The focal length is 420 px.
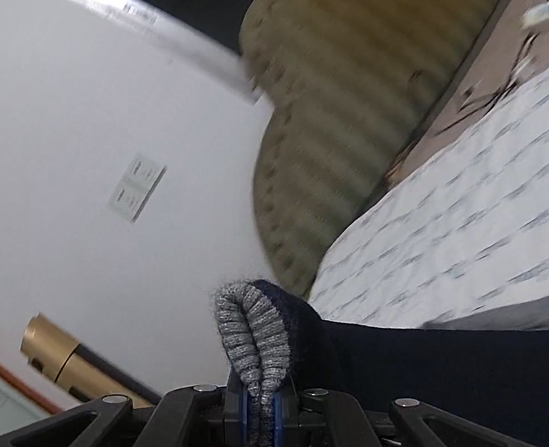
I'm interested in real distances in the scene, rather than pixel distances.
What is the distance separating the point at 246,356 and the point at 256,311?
0.01 meters

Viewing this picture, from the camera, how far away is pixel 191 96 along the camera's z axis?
107.9 centimetres

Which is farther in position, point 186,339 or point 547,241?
point 186,339

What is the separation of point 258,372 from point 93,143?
1118 millimetres

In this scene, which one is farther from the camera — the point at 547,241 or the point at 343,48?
the point at 343,48

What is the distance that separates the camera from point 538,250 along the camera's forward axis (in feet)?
1.10

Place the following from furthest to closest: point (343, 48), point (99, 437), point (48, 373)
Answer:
point (343, 48), point (48, 373), point (99, 437)

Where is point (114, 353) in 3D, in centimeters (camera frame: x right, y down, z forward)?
(-46.9, 37.2, 111.2)

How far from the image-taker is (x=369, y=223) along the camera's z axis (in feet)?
2.54

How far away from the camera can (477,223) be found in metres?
0.46

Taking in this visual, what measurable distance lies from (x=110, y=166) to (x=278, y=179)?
46.3cm

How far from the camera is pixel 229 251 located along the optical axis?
1.10 meters

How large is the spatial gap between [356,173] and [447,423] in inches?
39.34

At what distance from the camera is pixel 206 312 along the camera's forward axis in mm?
1109

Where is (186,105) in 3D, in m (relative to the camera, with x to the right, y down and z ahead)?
(-0.235, -0.323, 1.080)

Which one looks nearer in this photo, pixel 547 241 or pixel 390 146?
pixel 547 241

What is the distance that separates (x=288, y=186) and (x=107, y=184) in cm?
49.3

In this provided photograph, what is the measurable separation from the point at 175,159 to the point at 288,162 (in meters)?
0.30

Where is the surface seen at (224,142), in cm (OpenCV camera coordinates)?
(-13.1, -21.7, 108.6)

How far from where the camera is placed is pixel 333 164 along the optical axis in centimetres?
104.4

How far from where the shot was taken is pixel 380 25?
1.01m

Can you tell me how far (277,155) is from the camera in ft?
3.42

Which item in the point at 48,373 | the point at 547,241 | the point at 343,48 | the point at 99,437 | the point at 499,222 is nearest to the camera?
the point at 99,437
